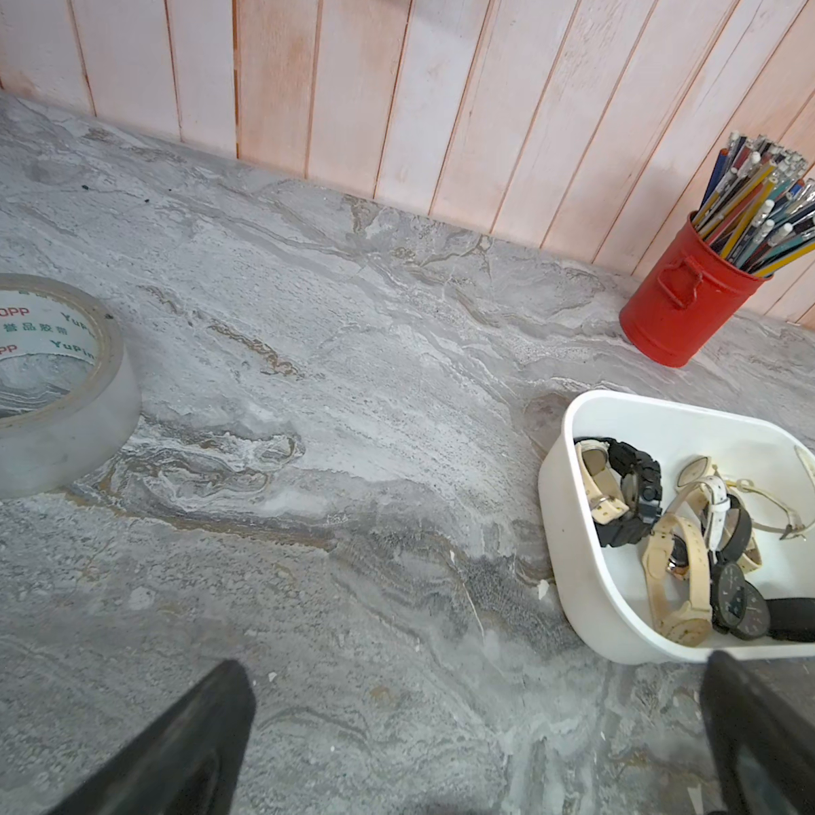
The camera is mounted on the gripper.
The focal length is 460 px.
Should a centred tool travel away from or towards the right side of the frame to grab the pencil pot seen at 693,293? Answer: towards
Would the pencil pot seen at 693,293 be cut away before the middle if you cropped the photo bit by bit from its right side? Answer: yes
